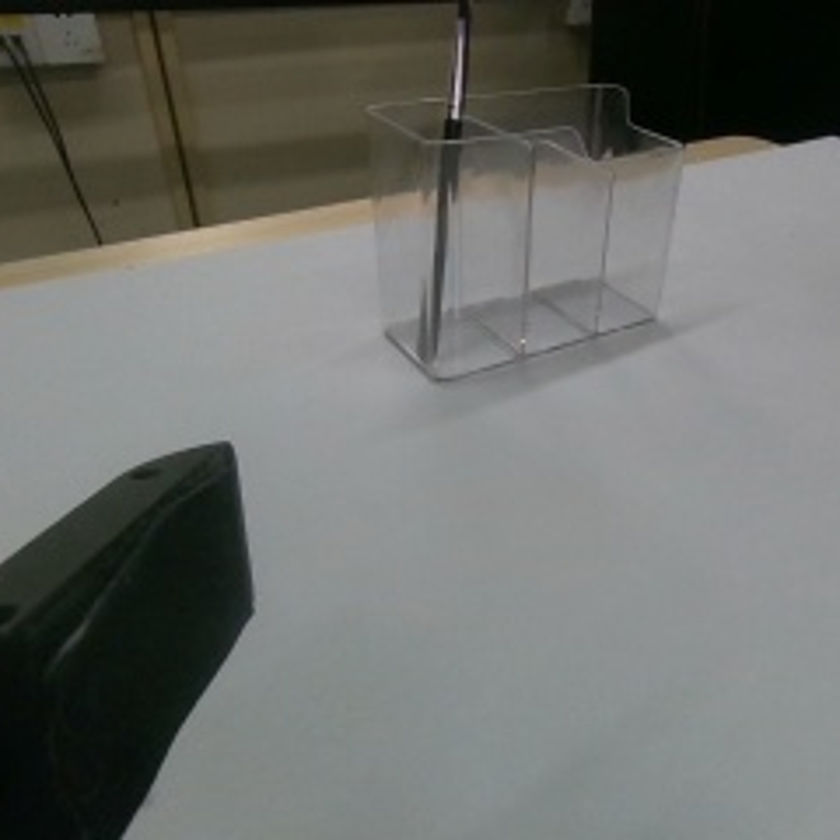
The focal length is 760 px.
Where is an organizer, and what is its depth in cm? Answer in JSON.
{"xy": [547, 190], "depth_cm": 29.9}
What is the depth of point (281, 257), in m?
0.424
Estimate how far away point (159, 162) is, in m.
1.380
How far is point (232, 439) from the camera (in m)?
0.284
